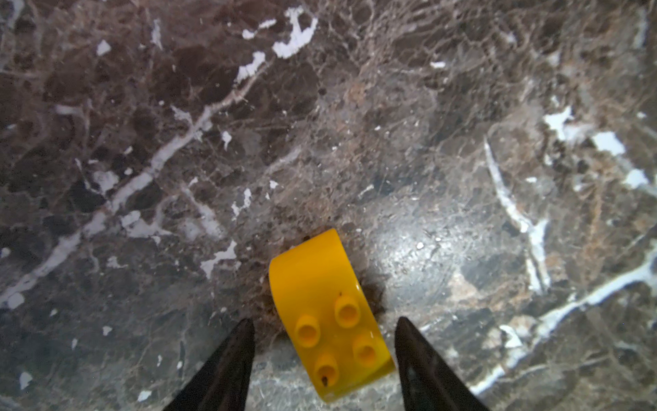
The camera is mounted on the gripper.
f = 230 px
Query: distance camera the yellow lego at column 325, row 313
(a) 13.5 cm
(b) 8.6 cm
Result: (b) 8.6 cm
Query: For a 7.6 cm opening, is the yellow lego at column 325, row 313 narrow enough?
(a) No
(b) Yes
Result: (b) Yes
